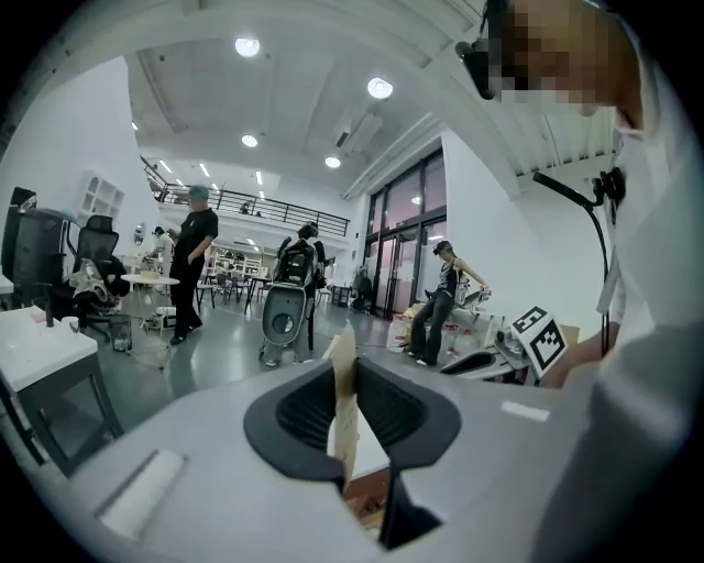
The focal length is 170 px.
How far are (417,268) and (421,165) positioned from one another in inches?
111.31

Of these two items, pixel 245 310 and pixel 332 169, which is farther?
pixel 332 169

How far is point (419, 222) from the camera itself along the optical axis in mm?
3661

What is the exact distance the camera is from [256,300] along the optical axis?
426.0cm

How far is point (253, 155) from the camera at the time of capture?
4.681m

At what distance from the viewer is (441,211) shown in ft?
10.133

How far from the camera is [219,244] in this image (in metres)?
5.200

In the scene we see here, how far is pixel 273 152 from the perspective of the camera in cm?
470.0

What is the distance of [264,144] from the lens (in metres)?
4.360

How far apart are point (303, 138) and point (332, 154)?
1.164 m

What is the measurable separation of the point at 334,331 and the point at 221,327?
1.825 meters

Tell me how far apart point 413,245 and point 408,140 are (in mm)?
2842

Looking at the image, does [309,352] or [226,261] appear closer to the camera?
[309,352]

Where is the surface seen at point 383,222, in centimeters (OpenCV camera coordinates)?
(117.6, -184.7, 517.7)

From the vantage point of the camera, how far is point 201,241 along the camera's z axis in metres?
1.372

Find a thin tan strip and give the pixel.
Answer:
(343,418)

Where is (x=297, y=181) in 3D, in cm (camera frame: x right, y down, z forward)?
(-199.0, -391.5, 596.7)

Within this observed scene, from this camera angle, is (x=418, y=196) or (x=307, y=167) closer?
(x=418, y=196)
